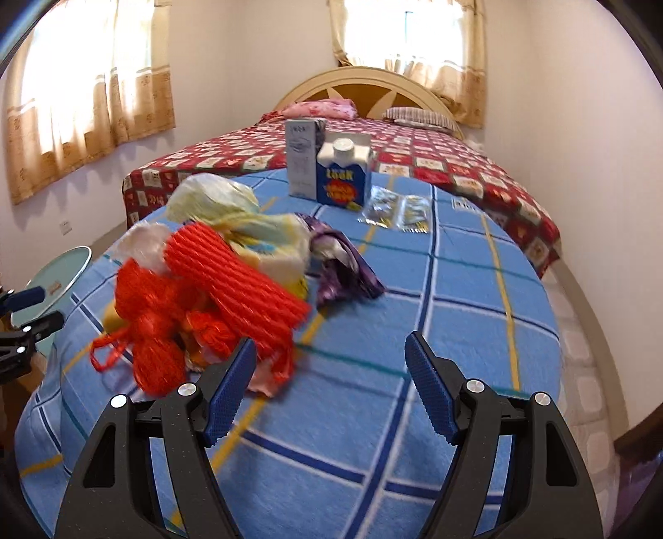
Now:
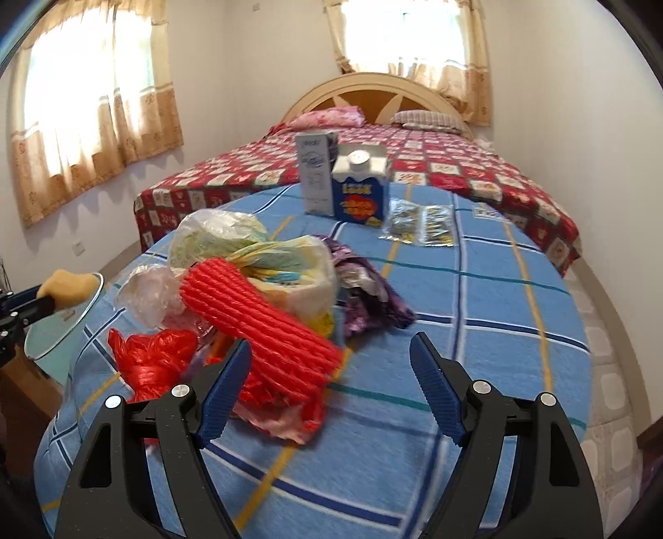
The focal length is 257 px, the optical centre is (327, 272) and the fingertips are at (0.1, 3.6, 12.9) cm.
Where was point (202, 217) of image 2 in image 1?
[203, 180]
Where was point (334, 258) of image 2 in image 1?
[312, 232]
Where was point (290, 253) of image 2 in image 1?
[272, 226]
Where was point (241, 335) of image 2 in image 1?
[215, 291]
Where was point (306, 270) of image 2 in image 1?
[284, 244]
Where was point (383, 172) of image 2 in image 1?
[366, 160]
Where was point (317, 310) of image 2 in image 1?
[292, 275]
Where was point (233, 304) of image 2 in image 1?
[211, 263]
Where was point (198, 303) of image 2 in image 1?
[179, 259]
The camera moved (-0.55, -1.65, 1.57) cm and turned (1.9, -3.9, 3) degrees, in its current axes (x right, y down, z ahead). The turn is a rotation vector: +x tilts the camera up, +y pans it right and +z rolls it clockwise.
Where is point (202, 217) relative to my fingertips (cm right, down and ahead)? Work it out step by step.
In image 1: (203, 180)
Lens distortion: too large to triangulate
Depth ≈ 19.0 cm
Right of the camera ≈ -10.3 cm
Down from the camera ≈ -4.5 cm
From the fingertips = (right, down, depth) - fingertips = (-10.3, -4.5, 19.0) - (0.1, 3.6, 12.9) = (-10.4, -8.1, 6.1) cm
Between the fingers? no
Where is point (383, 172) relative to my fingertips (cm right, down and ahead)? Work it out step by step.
In image 1: (366, 160)
Lens distortion: small
Corrected for the turn = (366, 160) rotated by (-1.9, 3.9, -3) degrees = (378, 166)
Shift in y = 166 - 172 = -6 px, too small to triangulate
Depth ≈ 31.2 cm
Right of the camera ≈ 7.3 cm
Down from the camera ≈ -13.0 cm
From the fingertips = (right, down, depth) - fingertips = (7.3, -13.0, 31.2) - (0.1, 3.6, 12.9) = (7.2, -16.6, 18.3) cm
Between the fingers? no
